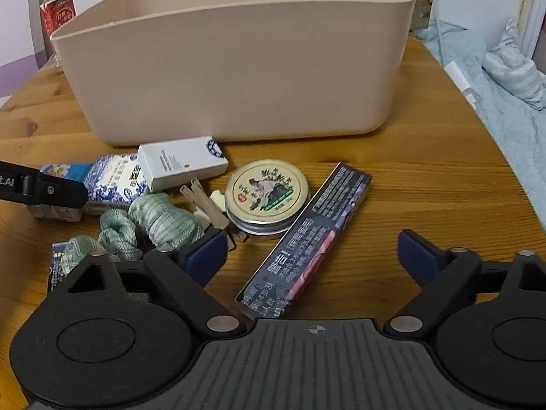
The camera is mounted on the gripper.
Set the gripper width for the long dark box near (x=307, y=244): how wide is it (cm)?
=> 2.4
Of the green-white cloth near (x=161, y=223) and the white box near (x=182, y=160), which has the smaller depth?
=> green-white cloth
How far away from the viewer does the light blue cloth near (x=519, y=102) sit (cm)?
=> 45.1
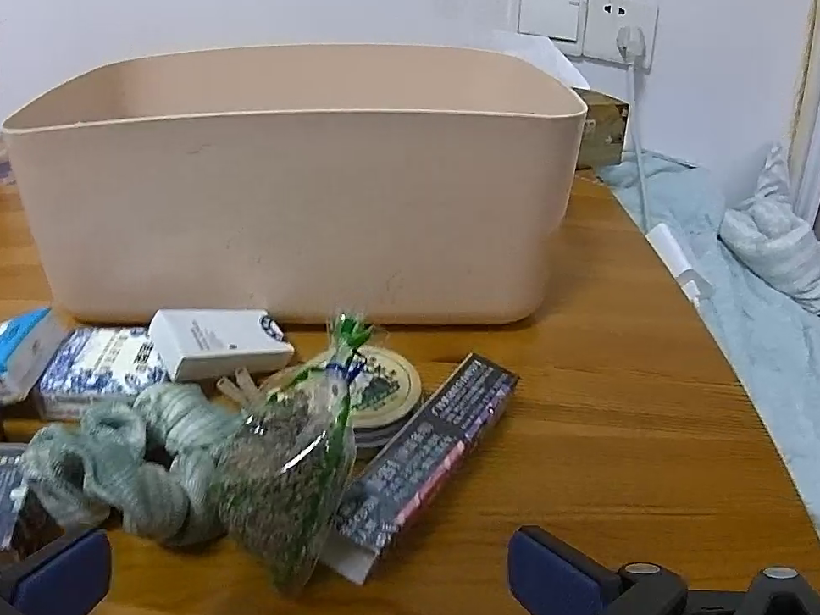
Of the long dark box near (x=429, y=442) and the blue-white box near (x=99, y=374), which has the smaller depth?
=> long dark box
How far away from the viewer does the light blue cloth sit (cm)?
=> 47.1
